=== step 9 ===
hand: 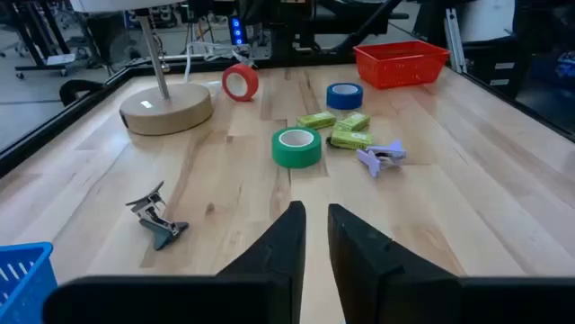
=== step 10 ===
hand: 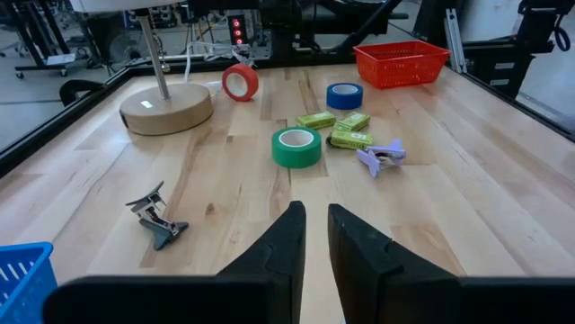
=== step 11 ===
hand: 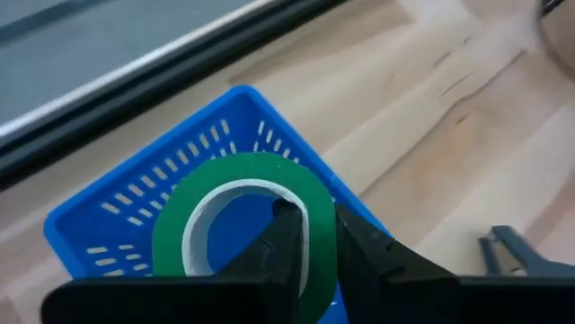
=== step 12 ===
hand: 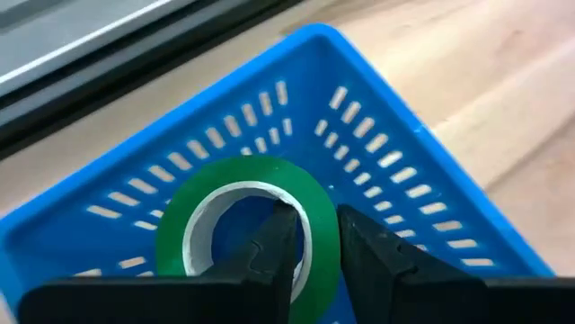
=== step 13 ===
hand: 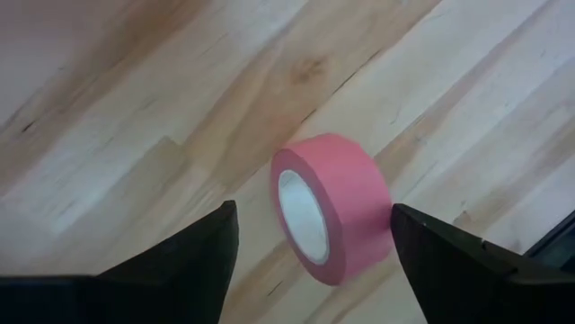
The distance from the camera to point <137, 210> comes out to 0.134 metres.
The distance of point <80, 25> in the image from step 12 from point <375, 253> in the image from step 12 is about 0.180 metres.
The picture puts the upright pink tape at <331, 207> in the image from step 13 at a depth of 0.100 metres.
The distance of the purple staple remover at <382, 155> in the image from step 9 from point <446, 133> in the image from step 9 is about 0.138 metres.
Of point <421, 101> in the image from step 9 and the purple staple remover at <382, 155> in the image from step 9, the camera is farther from point <421, 101> in the image from step 9.
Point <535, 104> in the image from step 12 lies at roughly 0.148 metres from the camera.
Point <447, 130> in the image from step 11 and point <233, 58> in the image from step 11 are 0.173 metres apart.
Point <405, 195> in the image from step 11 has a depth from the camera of 0.202 metres.
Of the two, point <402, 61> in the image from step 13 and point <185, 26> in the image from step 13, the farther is point <402, 61> in the image from step 13.
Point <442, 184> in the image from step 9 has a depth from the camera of 0.357 metres.
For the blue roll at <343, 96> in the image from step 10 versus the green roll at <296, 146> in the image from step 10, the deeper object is the blue roll.
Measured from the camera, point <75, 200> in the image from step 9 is 0.360 metres away.
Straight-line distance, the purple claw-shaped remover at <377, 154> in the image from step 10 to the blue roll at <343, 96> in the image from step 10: 0.169 metres.
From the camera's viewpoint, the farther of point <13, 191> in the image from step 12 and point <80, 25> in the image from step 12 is point <80, 25> in the image from step 12.
